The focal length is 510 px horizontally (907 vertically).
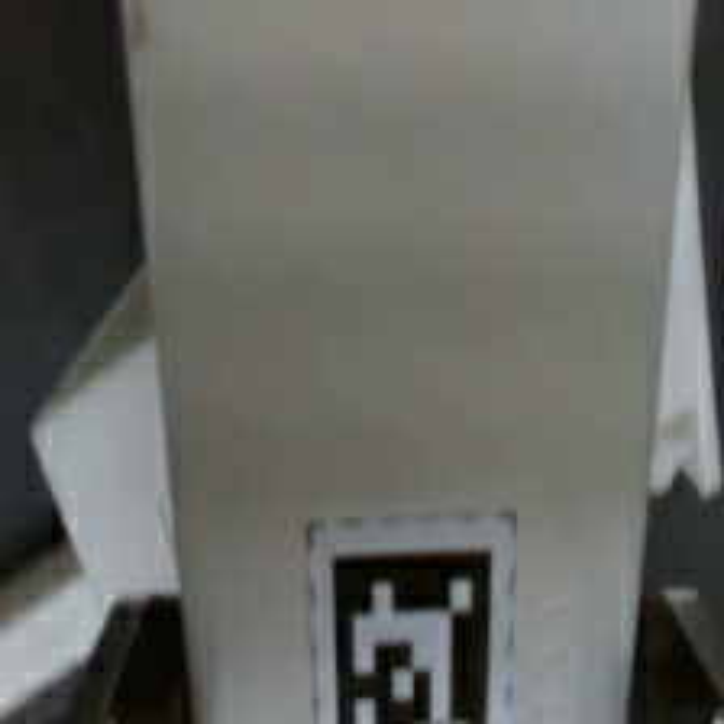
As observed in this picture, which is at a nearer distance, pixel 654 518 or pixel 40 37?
pixel 40 37

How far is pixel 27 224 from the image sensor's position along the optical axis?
21.8 cm

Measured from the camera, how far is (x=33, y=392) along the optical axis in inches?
9.13

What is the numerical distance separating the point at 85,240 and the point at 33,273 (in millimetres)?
26

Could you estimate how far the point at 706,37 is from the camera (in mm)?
211

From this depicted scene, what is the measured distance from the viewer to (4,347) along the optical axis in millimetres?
229

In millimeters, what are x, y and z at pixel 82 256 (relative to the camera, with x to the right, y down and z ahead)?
(-122, -24, 219)

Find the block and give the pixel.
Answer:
(405,292)

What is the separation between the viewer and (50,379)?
0.231m

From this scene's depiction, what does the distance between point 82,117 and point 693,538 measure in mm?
299

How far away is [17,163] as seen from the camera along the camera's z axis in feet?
0.701

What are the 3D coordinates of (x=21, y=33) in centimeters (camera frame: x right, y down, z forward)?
(-13.9, -7.3, 20.5)

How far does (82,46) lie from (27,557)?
138mm

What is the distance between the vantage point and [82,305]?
0.223 meters

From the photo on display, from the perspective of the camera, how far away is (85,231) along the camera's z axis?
0.217m

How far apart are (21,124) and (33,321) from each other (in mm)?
48
